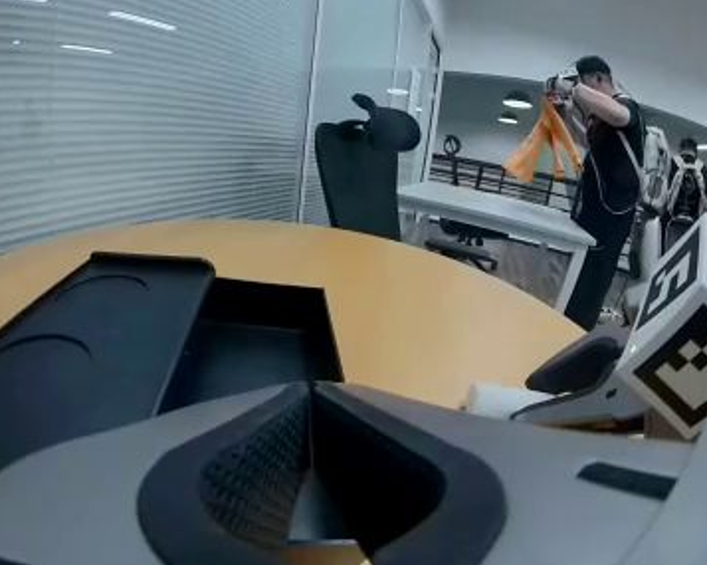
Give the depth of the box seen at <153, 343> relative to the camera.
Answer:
About 16.9 cm.
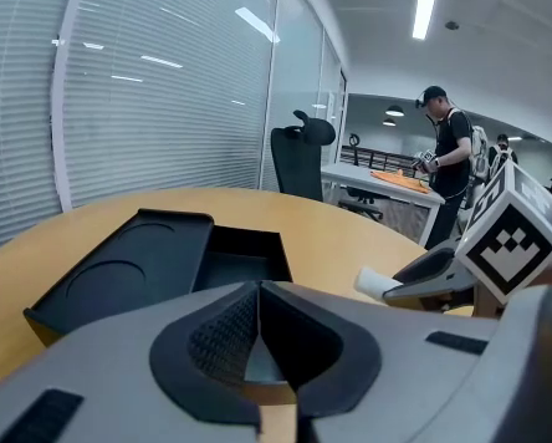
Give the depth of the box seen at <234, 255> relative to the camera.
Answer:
About 33.3 cm.
